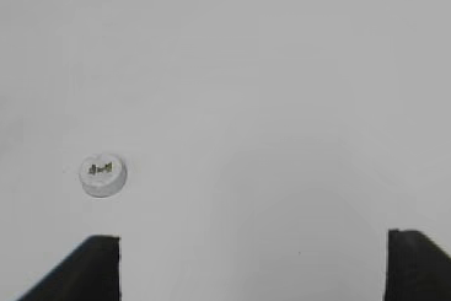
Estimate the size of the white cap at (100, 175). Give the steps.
Physical span ≈ 2.9 cm
Endpoints: (80, 175), (125, 175)
Span in the image = 125 − 80 = 45 px
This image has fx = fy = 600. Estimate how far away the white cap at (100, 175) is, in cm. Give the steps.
Distance = focal length × physical span ÷ span in the image = 600 × 2.9 ÷ 45 = 38.7 cm
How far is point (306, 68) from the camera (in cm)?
45.0
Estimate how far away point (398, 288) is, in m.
0.111
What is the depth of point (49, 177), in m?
0.396
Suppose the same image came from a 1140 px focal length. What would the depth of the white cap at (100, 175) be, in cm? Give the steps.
Distance = focal length × physical span ÷ span in the image = 1140 × 2.9 ÷ 45 = 73.5 cm
